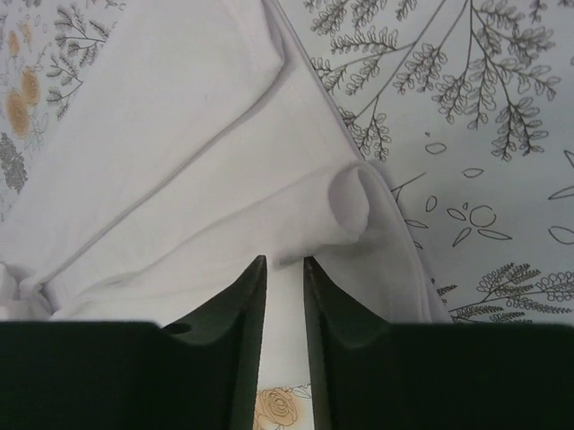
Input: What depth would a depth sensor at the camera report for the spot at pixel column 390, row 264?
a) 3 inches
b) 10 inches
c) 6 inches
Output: c) 6 inches
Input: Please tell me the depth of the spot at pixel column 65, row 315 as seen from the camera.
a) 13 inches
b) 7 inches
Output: a) 13 inches
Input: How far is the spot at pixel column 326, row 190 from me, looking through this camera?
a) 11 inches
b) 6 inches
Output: b) 6 inches
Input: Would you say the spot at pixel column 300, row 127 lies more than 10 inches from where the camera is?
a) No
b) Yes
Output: a) No
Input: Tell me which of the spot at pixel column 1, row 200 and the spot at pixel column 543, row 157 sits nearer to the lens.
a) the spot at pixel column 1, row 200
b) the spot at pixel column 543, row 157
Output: b) the spot at pixel column 543, row 157
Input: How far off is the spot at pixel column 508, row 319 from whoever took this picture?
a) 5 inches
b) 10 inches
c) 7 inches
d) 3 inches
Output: a) 5 inches
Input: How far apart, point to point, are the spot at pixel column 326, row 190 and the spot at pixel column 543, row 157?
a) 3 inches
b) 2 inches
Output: a) 3 inches
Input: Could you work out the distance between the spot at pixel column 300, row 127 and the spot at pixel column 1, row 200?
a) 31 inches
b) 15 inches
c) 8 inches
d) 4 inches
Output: b) 15 inches
